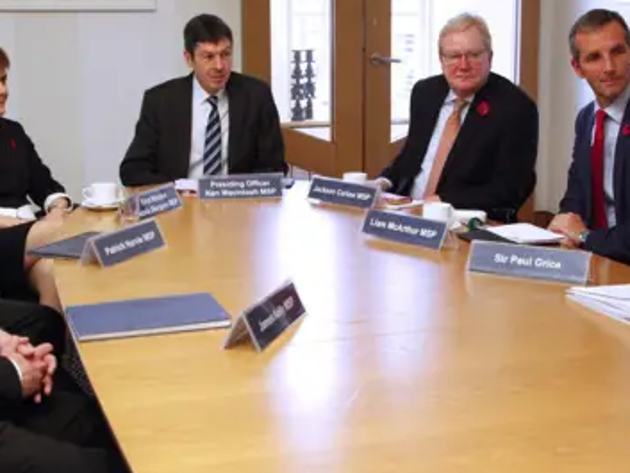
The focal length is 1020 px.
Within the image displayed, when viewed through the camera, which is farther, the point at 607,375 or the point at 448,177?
the point at 448,177

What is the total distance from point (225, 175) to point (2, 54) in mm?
900

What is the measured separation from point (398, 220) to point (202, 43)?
1523 millimetres

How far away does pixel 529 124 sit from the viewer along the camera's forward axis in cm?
380

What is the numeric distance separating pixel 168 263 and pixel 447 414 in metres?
1.21

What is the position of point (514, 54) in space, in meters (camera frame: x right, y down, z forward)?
(1.23, -1.12, 6.29)

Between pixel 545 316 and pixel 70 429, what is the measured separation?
104 cm

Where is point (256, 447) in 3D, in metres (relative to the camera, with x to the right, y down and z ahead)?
(-0.08, 0.29, 1.42)

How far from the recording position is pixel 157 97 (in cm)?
409

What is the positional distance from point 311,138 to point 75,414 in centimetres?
385

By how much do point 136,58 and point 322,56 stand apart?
1.07 m

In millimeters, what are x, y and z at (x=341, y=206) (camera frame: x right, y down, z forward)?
(88, -99, 3343)

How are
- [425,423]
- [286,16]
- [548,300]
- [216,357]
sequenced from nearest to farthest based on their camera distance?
[425,423], [216,357], [548,300], [286,16]

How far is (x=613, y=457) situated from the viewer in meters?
1.36

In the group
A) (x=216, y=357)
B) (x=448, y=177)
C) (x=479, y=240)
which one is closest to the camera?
(x=216, y=357)

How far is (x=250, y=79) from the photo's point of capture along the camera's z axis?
165 inches

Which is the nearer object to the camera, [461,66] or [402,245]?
[402,245]

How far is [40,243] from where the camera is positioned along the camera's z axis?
302 centimetres

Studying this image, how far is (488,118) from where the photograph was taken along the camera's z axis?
3.78 meters

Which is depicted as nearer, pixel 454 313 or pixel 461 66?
pixel 454 313

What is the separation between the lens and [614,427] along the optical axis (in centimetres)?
146

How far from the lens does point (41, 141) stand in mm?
5514

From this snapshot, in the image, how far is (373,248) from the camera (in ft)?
8.89
